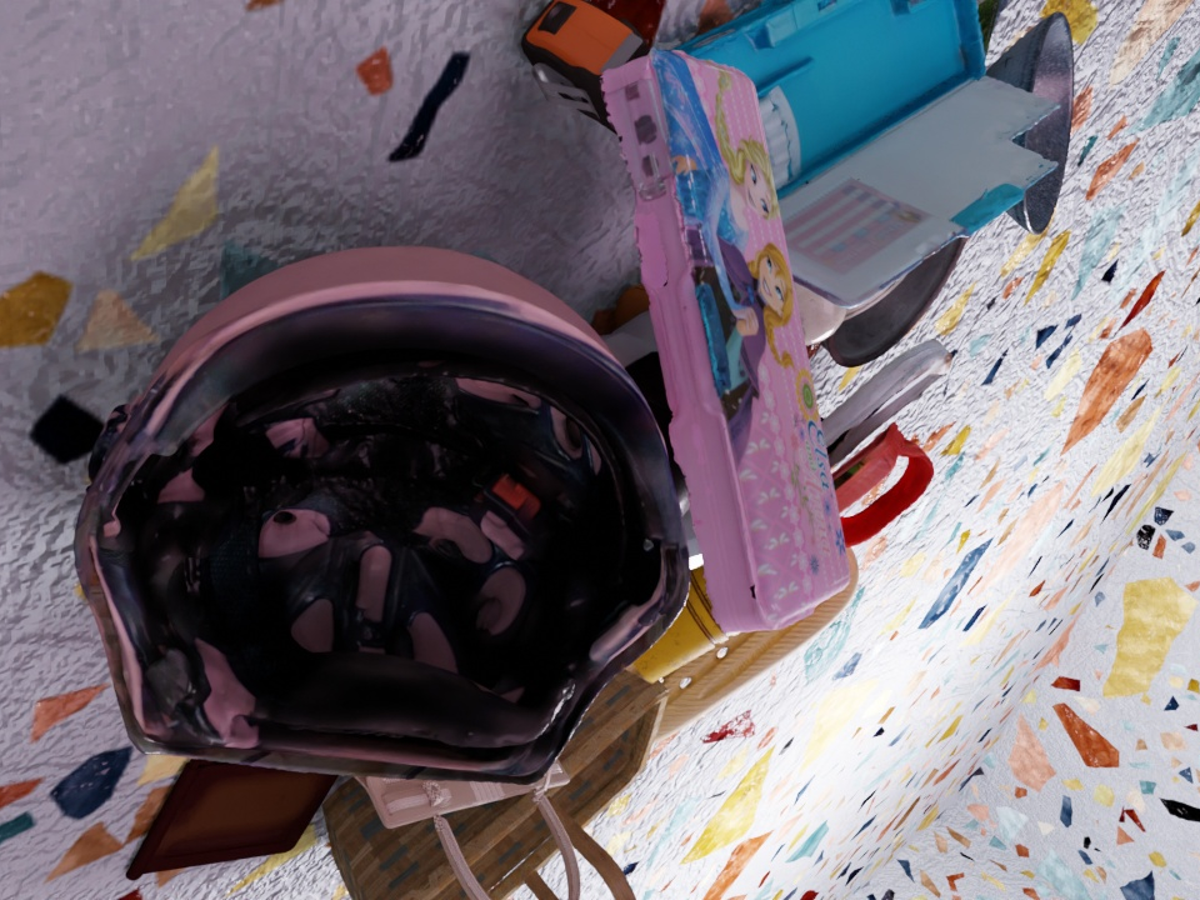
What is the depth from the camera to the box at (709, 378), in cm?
50.7
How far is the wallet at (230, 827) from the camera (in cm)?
70.0
